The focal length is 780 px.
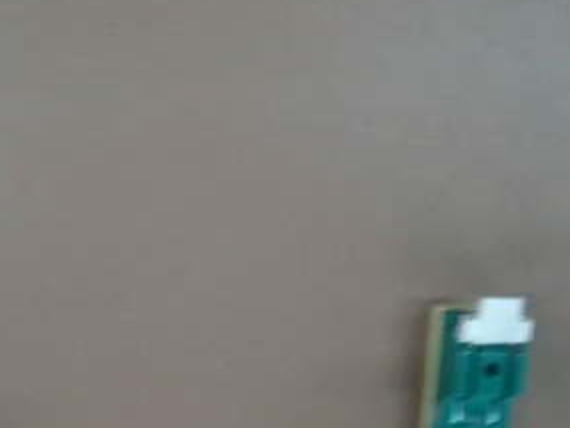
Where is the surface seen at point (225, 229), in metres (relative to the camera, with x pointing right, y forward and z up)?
(-0.038, 0.479, -0.010)

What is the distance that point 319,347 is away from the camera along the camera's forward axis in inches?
19.42

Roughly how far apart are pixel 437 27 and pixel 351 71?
57 millimetres

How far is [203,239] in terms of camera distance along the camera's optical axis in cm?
47.8

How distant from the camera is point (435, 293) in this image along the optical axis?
0.501m

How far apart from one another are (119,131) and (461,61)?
0.688ft

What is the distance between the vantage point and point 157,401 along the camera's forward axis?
480 millimetres

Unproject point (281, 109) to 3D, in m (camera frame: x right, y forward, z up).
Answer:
(-0.004, 0.479, 0.062)

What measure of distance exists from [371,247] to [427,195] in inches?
1.83

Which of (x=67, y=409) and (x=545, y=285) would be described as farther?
(x=545, y=285)

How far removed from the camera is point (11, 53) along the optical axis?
454mm

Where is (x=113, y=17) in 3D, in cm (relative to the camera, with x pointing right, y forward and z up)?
(-10.2, 46.1, 11.5)

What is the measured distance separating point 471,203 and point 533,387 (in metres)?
0.128

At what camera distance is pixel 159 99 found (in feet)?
1.537

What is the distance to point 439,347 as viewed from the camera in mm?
485

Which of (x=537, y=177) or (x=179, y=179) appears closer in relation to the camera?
(x=179, y=179)

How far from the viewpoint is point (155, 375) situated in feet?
1.571

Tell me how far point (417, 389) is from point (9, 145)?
0.979ft

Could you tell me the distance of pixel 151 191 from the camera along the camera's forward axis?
0.471m

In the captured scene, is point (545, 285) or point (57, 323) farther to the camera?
point (545, 285)

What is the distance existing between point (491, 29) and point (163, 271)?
0.245 m
